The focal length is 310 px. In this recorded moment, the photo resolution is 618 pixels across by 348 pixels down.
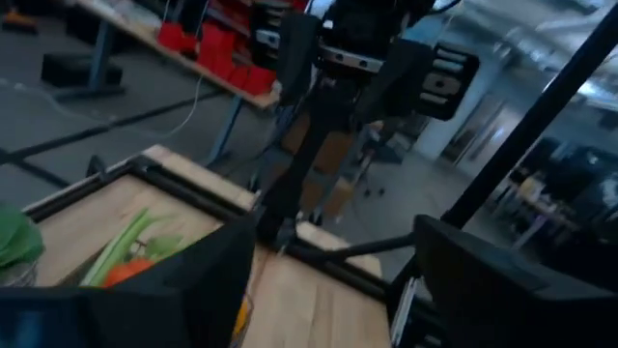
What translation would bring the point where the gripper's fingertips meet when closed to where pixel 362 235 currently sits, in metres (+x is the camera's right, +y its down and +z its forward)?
(0.479, 0.535, 2.877)

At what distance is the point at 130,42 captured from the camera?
13.293ft

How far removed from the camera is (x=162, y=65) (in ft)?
14.378

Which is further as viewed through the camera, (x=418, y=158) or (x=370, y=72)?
(x=418, y=158)

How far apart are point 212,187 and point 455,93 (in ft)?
2.470

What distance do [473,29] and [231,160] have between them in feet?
13.170

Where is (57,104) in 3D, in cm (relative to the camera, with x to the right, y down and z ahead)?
(-203.6, -58.0, 248.1)

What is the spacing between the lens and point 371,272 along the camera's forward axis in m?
0.879

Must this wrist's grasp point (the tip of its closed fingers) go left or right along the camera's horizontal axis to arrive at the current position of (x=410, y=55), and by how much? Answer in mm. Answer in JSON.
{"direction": "right", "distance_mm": 57}

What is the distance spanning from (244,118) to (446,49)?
416.4 centimetres

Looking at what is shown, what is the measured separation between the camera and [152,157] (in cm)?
85.1

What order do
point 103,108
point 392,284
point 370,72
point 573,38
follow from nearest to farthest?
1. point 370,72
2. point 392,284
3. point 103,108
4. point 573,38

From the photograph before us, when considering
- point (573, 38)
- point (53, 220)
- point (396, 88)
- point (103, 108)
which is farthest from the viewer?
point (573, 38)

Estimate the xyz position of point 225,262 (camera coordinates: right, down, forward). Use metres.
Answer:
(-0.021, 0.021, 0.078)

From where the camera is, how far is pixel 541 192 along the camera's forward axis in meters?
4.686

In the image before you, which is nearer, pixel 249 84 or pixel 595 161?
pixel 249 84

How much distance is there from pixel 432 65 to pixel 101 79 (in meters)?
3.397

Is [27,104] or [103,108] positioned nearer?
[27,104]

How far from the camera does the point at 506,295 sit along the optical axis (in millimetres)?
65

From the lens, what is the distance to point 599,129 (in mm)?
4537

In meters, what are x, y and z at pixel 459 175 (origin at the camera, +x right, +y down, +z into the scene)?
(2.443, -0.030, 5.147)

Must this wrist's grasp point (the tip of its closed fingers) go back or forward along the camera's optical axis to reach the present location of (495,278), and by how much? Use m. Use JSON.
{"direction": "back", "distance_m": 0.041}

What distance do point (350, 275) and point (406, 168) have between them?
4890 mm

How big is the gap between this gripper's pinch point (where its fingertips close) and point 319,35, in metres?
0.194

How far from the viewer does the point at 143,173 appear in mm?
766

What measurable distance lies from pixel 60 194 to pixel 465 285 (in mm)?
720

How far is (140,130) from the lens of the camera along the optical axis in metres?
2.751
